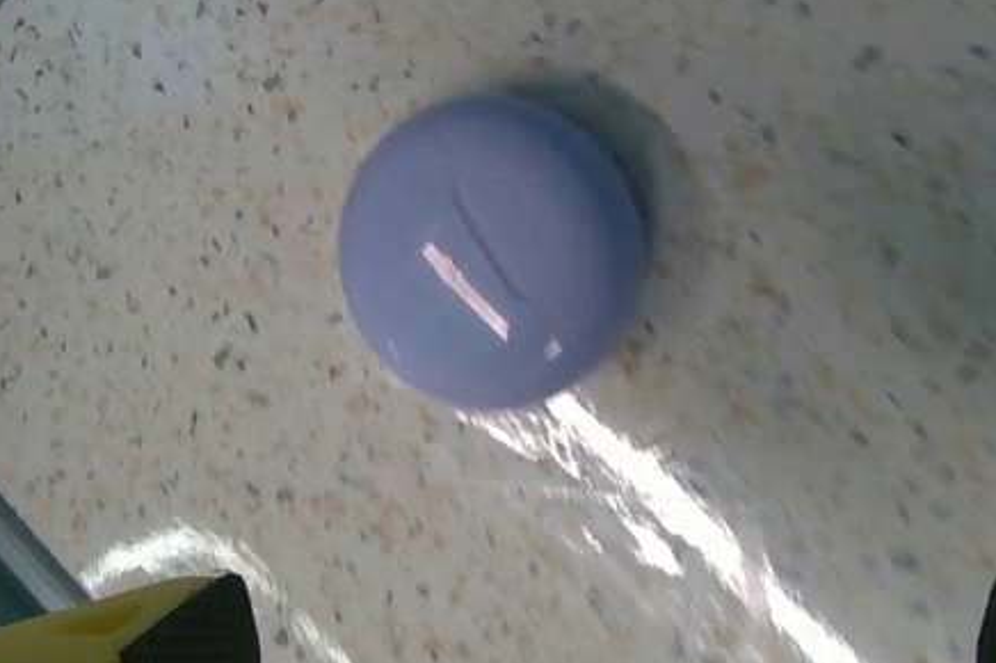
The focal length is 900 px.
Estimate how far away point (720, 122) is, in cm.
13.8
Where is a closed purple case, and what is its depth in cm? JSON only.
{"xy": [490, 282], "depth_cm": 13.1}
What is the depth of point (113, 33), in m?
0.170
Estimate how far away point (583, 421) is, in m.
0.152
